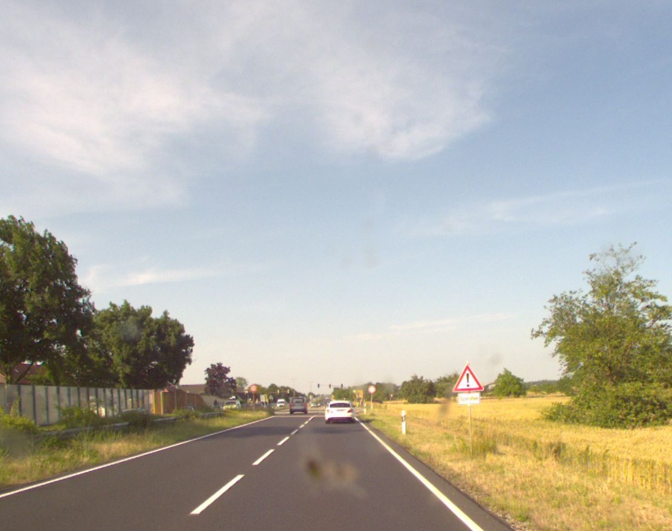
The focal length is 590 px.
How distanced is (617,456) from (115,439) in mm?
15583

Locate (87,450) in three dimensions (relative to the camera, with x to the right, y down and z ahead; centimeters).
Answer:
(-688, 501, 1542)

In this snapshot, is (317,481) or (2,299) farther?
(2,299)

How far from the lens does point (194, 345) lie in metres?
78.6

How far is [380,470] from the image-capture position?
462 inches

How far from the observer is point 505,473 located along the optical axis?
11207mm

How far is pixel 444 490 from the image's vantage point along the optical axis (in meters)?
9.05

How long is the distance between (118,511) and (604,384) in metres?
24.7

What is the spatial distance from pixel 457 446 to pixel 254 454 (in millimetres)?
6418

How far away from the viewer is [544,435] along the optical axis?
2111 cm

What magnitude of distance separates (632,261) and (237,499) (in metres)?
25.1

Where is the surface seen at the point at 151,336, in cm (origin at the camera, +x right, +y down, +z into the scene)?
(-2455, 957, 7749)

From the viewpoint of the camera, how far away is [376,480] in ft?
34.0

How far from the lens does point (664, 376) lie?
26597 millimetres

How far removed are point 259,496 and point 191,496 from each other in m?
1.12

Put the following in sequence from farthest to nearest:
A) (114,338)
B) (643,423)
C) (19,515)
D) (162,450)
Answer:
1. (114,338)
2. (643,423)
3. (162,450)
4. (19,515)

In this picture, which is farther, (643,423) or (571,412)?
(571,412)

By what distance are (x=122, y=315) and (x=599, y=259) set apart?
6079 cm

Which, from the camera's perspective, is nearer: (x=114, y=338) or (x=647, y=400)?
(x=647, y=400)

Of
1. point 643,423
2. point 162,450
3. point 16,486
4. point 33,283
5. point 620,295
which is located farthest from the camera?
point 33,283

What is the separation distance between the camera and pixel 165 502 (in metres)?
8.32

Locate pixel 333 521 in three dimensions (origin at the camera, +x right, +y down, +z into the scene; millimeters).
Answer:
(-33, 3103, 6753)

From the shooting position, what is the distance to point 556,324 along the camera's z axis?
98.8ft
